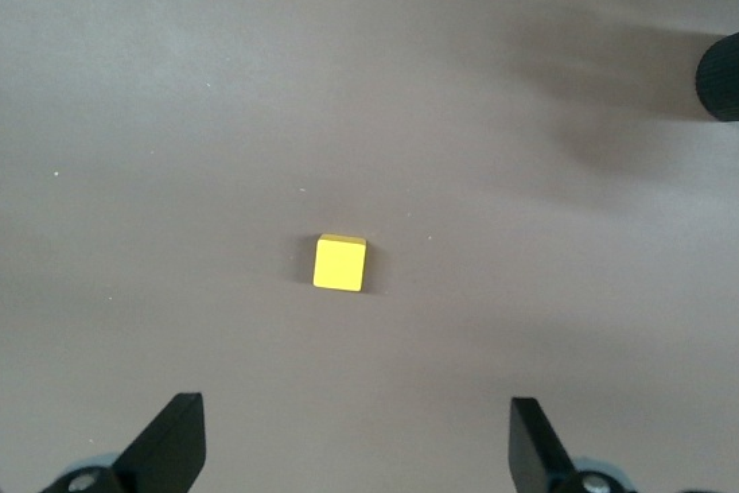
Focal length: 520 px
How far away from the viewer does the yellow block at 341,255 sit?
528 millimeters or so.

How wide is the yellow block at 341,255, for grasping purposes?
It measures about 47 millimeters.

